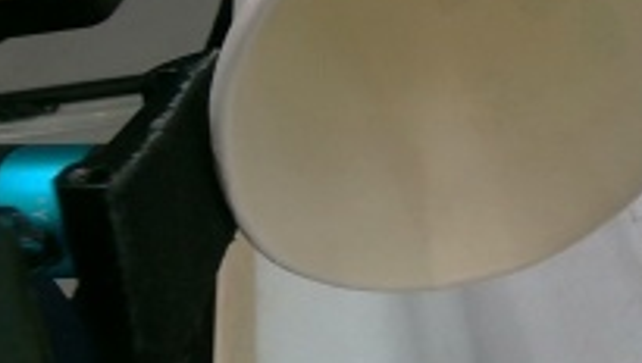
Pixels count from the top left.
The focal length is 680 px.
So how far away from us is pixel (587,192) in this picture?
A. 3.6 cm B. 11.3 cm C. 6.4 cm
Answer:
B. 11.3 cm
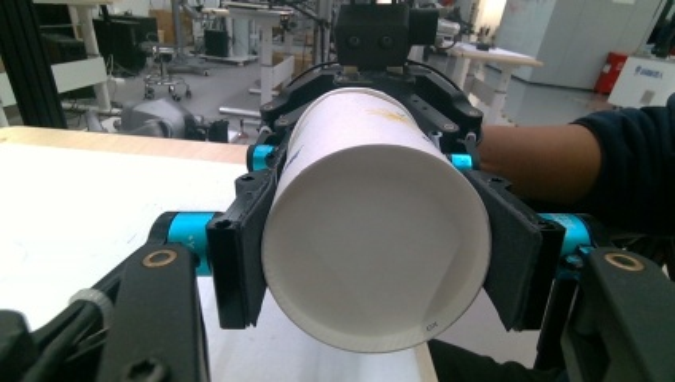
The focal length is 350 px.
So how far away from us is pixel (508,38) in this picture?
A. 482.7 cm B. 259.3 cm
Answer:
A. 482.7 cm
